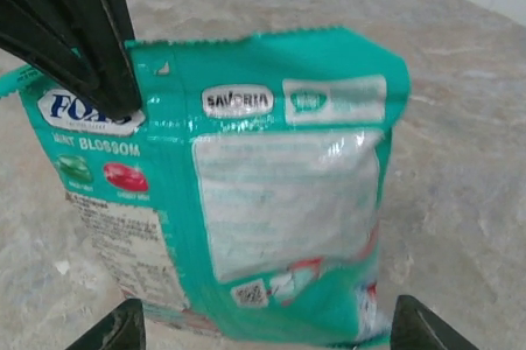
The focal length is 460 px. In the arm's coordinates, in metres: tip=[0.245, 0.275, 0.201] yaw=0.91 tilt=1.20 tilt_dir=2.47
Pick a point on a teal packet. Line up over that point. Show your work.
Teal packet: pixel (225, 201)
Spot straight below the gripper: below the picture
Error right in the picture ≈ -0.013 m
Error up in the picture ≈ 0.052 m
Picture right, in the arm's axes = (cos(yaw), sin(yaw)) = (cos(0.91), sin(0.91)) = (0.614, 0.790)
Picture up, in the arm's axes = (-sin(yaw), cos(yaw)) = (-0.790, 0.614)
Move = error right × picture right + error up × picture up = -0.013 × (0.614, 0.790) + 0.052 × (-0.790, 0.614) = (-0.049, 0.022) m
New position = tip + move = (0.245, 0.275) + (-0.049, 0.022) = (0.196, 0.297) m
Distance to move = √((-0.049)² + 0.022²) = 0.054 m
Already lined up (within 0.02 m)? 0.054 ≥ 0.02, so no
